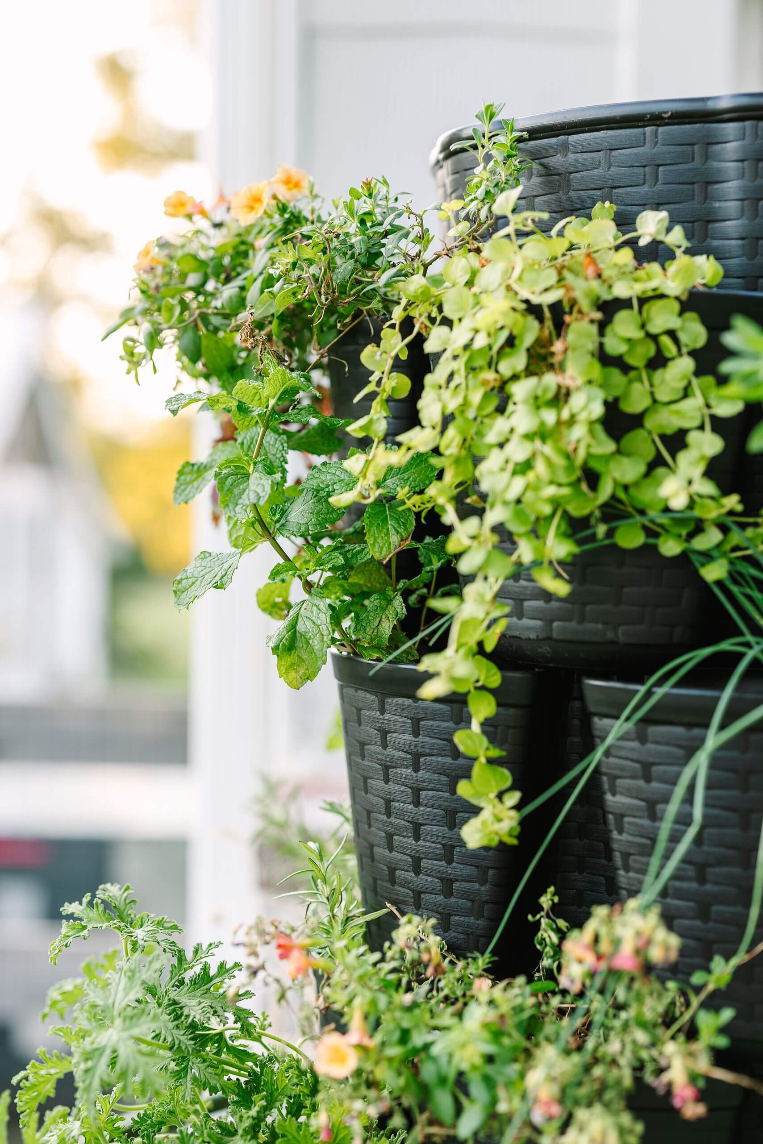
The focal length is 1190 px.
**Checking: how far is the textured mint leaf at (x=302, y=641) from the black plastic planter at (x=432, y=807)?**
About 9.7 centimetres.

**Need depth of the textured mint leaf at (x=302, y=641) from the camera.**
About 54.9 centimetres.

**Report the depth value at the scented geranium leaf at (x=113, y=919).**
About 56.5 centimetres.

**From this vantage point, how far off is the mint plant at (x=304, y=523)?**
About 56.2 centimetres.

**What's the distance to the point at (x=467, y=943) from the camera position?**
About 55.2 centimetres.

